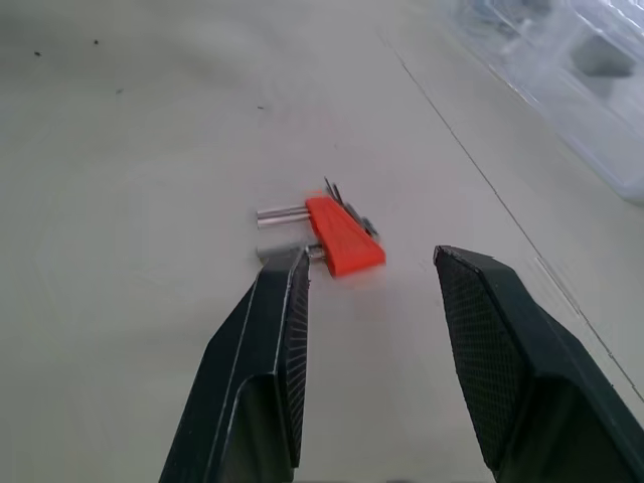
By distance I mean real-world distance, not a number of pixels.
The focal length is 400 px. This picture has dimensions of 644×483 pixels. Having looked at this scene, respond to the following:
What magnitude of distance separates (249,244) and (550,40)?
1.220ft

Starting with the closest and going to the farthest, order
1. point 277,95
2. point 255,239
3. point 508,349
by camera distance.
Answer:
point 508,349 → point 255,239 → point 277,95

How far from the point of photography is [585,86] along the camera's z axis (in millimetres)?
358

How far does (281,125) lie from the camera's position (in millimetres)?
269

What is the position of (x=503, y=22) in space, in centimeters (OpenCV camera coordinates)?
(19.6, -22.9, 41.0)

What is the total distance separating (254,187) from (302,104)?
10.4cm

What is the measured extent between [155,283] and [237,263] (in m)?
0.037

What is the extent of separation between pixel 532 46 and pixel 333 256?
0.351 metres

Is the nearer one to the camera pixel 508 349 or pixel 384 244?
pixel 508 349

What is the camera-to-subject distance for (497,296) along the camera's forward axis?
0.069 metres

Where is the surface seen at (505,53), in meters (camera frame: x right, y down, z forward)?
(0.198, -0.197, 0.411)

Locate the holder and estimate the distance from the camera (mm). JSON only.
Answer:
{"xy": [342, 238], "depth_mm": 200}

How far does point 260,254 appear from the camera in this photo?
0.194 m

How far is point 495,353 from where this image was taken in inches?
2.64

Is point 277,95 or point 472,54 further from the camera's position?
point 472,54

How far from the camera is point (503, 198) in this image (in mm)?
296

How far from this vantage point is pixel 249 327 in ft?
0.221

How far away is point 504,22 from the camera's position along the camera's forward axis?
0.409 m
